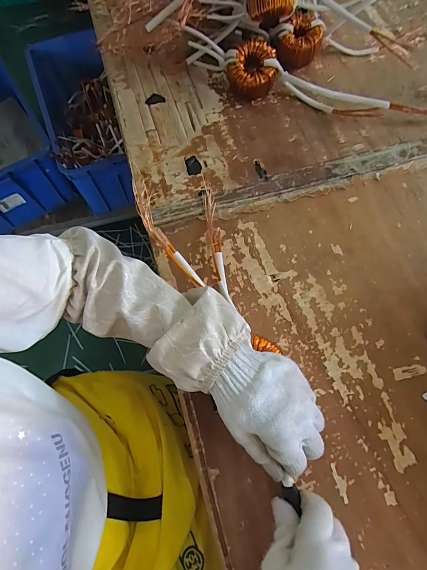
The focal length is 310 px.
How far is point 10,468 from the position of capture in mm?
208

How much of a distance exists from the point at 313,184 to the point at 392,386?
302 millimetres

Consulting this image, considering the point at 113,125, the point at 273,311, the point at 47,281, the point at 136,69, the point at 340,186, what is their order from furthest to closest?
the point at 113,125
the point at 136,69
the point at 340,186
the point at 273,311
the point at 47,281

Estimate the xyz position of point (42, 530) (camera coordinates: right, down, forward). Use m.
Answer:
(-0.122, 0.175, 0.223)

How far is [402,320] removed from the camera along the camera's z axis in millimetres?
411

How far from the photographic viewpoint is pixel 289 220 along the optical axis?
0.463 m

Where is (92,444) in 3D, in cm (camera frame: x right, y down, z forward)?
(-13.9, 18.4, 36.1)

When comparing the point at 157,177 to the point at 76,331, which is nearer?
the point at 157,177

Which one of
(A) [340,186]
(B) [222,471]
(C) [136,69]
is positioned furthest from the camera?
(C) [136,69]

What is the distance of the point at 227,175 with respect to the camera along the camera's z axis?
48.5cm

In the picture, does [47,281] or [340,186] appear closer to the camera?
[47,281]

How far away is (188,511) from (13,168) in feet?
3.289

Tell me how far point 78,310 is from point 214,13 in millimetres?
530

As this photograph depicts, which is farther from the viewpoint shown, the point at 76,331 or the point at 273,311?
the point at 76,331

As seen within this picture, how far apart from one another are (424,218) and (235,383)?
1.269 feet

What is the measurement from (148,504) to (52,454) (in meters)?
0.211

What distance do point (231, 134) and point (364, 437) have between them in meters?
0.473

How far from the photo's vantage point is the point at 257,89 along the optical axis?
517 millimetres

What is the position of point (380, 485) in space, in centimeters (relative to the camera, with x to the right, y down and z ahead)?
(18.5, 22.1, 34.6)

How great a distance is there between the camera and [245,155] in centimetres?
49.5

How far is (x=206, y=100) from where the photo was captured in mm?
543

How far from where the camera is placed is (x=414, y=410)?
1.219 feet

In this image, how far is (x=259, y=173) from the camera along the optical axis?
0.484 meters
